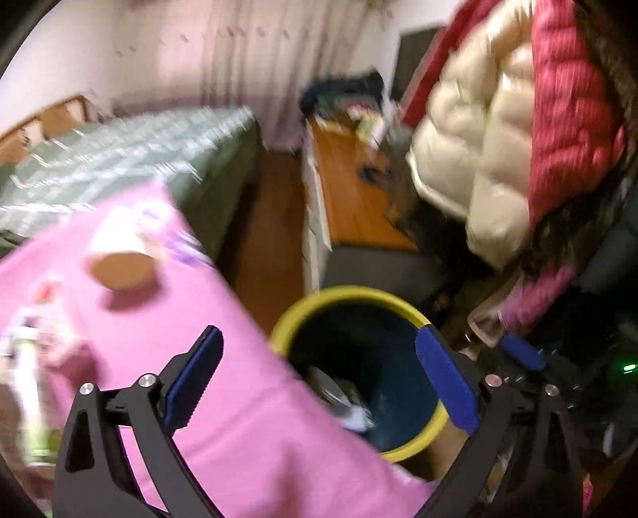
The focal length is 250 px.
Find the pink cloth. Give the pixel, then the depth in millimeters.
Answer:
[167, 319], 202 millimeters

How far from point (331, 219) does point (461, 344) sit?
0.492 m

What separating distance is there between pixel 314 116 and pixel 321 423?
2121mm

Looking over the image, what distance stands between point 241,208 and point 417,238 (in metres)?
1.407

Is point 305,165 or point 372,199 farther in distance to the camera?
point 305,165

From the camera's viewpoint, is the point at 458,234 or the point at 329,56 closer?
the point at 458,234

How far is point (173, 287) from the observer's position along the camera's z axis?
0.752 ft

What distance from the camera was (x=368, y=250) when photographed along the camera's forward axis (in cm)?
64.0

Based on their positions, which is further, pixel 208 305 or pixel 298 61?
pixel 298 61

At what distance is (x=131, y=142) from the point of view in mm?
1029

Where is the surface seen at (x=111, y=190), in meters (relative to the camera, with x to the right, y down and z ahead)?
(-0.743, -0.264, 0.629)

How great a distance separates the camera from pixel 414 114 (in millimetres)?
517

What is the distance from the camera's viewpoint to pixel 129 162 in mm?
812

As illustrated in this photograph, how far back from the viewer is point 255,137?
1696 mm

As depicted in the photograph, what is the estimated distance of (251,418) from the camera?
15.7 centimetres

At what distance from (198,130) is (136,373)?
1.422 m

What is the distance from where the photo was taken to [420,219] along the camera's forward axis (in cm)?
62.5

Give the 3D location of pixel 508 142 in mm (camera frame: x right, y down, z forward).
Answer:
(278, -174, 241)
